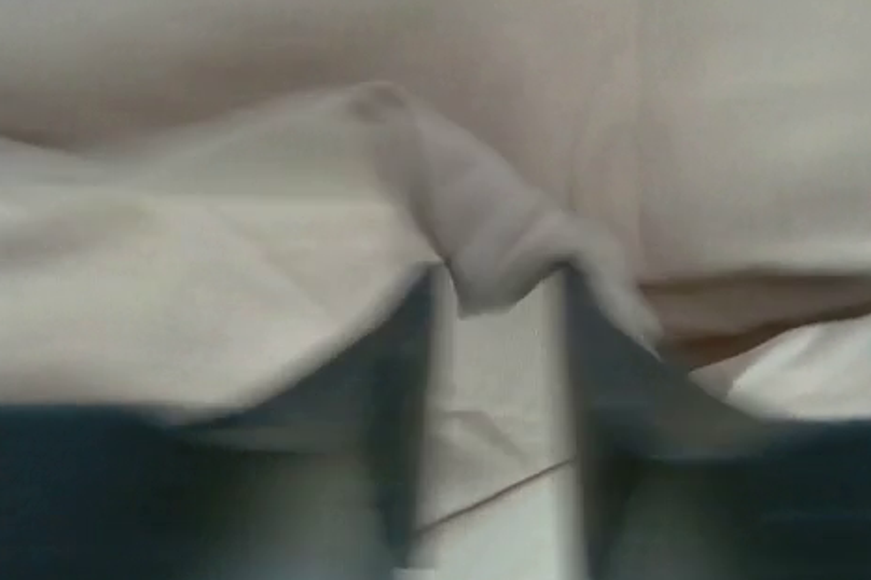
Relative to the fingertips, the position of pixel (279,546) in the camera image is lower.
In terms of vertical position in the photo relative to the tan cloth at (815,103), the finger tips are further down.
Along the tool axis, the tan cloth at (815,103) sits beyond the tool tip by 7.8 cm.
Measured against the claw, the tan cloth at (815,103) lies right.
